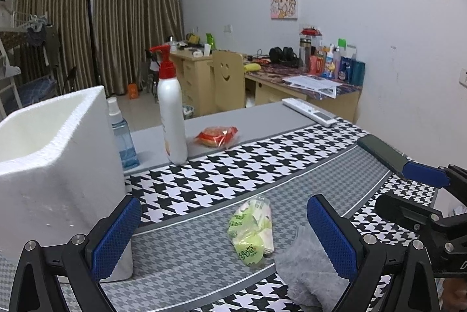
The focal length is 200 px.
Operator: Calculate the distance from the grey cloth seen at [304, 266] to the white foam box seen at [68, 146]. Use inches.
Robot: 9.4in.
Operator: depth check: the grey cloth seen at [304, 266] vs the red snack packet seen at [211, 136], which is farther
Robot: The red snack packet.
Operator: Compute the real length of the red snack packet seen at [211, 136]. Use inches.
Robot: 2.9in.
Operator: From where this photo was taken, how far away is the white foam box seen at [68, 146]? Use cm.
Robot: 10.3cm.
